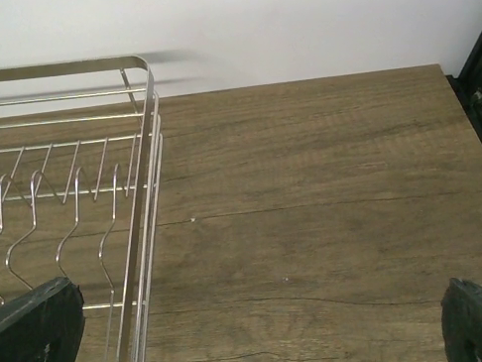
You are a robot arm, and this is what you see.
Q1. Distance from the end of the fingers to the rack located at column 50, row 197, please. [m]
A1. 0.366 m.

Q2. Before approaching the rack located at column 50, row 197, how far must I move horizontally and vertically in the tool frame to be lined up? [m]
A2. Left 0.216 m / down 0.127 m.

